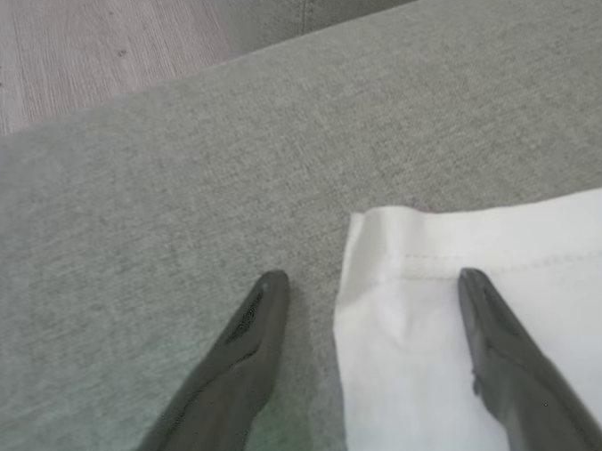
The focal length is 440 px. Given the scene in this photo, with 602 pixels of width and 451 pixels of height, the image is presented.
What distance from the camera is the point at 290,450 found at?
0.294 ft

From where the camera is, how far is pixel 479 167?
0.119 metres

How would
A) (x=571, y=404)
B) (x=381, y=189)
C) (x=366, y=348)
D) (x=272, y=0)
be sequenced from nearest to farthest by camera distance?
(x=571, y=404) → (x=366, y=348) → (x=381, y=189) → (x=272, y=0)

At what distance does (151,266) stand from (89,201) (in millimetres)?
30

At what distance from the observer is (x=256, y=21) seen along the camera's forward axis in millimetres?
305

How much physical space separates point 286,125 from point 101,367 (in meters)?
0.081

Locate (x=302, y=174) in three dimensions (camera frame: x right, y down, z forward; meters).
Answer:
(0.001, -0.014, 0.125)

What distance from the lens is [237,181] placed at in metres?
0.126

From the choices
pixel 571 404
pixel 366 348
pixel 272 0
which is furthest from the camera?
pixel 272 0

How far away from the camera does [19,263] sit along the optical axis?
12.4 centimetres

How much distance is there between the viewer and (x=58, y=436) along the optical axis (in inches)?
4.03

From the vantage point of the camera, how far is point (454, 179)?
11.8 centimetres

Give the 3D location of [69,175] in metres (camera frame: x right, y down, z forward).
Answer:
(-0.066, -0.014, 0.135)

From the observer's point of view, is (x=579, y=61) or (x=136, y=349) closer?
(x=136, y=349)

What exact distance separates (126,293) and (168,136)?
0.159ft

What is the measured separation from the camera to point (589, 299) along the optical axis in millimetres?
95

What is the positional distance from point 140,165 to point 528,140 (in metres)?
0.113

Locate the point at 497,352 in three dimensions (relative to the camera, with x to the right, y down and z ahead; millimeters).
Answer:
(36, 23, 74)

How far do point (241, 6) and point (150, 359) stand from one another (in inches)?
10.55

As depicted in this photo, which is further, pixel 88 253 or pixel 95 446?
pixel 88 253

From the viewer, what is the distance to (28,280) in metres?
0.122

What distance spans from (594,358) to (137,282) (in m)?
0.114

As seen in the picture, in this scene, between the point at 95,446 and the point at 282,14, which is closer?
the point at 95,446
